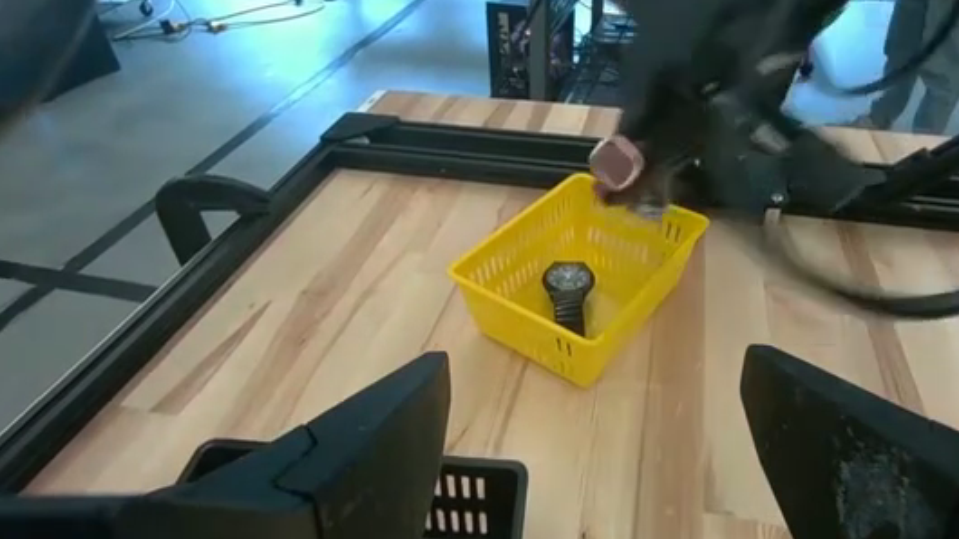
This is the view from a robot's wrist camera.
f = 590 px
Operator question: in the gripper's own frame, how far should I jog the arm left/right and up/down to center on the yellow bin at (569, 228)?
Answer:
Right: 0.3 cm, down: 7.1 cm
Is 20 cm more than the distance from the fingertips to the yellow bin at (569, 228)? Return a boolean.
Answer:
False
